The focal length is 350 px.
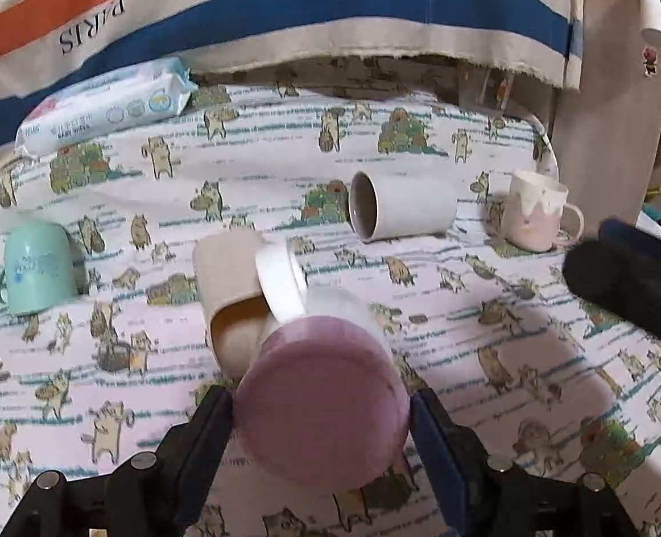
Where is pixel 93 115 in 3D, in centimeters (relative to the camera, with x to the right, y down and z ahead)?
(-24.2, -16.7, 27.7)

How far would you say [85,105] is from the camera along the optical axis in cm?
27.1

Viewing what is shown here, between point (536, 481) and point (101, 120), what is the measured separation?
16.58 inches

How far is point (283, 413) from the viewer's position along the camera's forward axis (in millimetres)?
105

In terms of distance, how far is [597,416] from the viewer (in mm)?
196

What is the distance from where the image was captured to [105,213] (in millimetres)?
343

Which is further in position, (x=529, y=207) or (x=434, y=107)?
(x=434, y=107)

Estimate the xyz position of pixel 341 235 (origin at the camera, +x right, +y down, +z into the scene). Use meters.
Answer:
(0.013, -0.040, 0.419)

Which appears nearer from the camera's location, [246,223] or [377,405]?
[377,405]

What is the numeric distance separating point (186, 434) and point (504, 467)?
0.282ft

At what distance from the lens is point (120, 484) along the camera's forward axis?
0.190 feet

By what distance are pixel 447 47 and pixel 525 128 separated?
0.20 meters

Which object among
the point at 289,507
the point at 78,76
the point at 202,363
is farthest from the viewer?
the point at 78,76

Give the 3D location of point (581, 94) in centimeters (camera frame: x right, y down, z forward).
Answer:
(40.3, -29.2, 40.3)

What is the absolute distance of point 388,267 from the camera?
351mm

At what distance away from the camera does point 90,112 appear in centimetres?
27.4

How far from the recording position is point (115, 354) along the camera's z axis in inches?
9.45

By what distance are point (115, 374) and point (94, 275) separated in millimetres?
172

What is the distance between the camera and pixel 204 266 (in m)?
0.24

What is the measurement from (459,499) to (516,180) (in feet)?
1.41

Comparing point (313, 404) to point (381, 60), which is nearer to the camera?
point (313, 404)

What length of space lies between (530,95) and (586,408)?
527mm

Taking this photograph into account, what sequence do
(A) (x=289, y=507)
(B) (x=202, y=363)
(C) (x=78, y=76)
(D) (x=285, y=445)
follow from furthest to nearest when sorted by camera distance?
(C) (x=78, y=76)
(B) (x=202, y=363)
(A) (x=289, y=507)
(D) (x=285, y=445)
